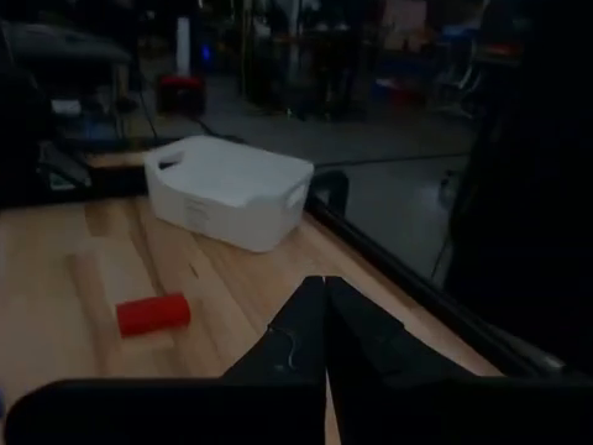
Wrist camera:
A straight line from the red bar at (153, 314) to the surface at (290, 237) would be 220 mm long.
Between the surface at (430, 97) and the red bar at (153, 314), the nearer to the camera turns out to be the red bar at (153, 314).
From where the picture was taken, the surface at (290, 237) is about 523 mm away.
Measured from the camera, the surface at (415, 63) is 4999 mm away.
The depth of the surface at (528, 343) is 1512 mm.
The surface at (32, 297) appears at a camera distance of 365 mm.
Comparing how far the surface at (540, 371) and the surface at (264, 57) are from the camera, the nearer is the surface at (540, 371).
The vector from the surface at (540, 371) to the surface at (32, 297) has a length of 458 mm.
